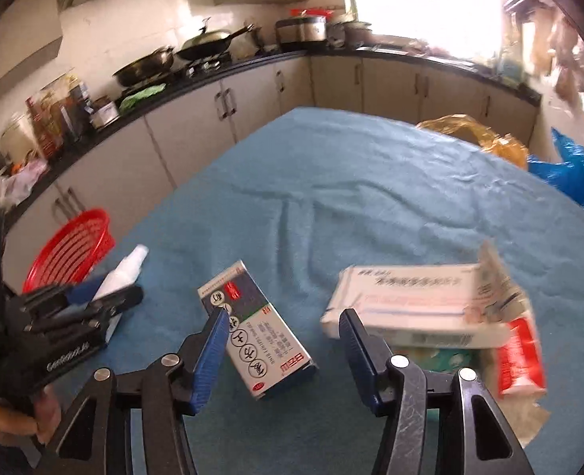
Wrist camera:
[request] What distance is pixel (364, 150) from the camera at?
[reply] Around 302mm
[request] Estimate the distance between the camera and pixel (212, 219).
[reply] Around 236mm
[request] Order pixel (464, 302) and pixel (320, 92) by distance to the camera: which is closest?
[reply] Pixel (464, 302)
[request] I'm trying to tell which is farther from the camera, pixel (169, 115) or pixel (263, 185).
[reply] Pixel (169, 115)
[request] Can you estimate how far pixel (474, 314) is from pixel (320, 92)?
[reply] Around 1677mm
[request] How much distance separates the camera from pixel (474, 314)?
[reply] Around 99mm
